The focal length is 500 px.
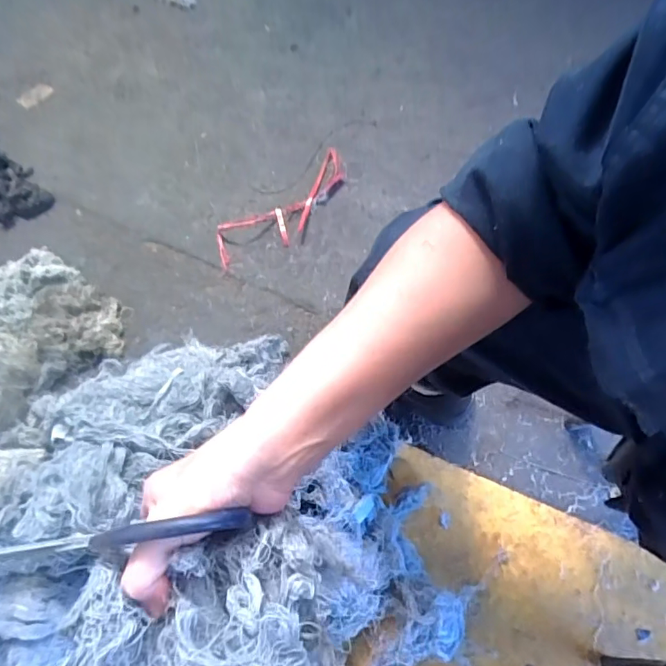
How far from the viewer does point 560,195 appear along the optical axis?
0.257 m

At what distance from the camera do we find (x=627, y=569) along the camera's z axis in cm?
69.7

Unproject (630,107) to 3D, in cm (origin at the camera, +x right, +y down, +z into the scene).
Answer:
(12.7, -9.6, 21.2)

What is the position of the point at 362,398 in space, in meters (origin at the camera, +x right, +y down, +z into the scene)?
(0.018, 0.040, 0.304)

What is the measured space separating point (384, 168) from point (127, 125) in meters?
0.612

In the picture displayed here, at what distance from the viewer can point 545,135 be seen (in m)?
0.250

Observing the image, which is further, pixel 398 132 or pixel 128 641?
pixel 398 132

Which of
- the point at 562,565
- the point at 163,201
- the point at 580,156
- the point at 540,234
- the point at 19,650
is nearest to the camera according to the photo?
the point at 580,156

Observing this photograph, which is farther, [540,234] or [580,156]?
[540,234]

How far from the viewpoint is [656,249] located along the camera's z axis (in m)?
0.231

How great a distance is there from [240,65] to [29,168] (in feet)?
1.799

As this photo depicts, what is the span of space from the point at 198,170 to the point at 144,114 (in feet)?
0.821

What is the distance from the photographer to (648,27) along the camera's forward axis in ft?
0.672

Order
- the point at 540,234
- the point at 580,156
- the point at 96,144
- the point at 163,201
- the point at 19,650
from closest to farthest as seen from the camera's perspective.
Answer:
1. the point at 580,156
2. the point at 540,234
3. the point at 19,650
4. the point at 163,201
5. the point at 96,144

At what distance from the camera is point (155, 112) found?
1.173 metres

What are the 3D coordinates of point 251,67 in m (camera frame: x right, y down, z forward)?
(-0.202, -0.659, 1.230)

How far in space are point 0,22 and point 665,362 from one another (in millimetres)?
1763

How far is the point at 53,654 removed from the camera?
602 mm

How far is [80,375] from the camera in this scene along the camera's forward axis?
853 millimetres

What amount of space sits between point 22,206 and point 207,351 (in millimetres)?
601

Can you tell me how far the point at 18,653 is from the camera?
0.599 meters

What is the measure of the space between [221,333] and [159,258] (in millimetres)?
218

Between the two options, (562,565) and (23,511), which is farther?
(562,565)
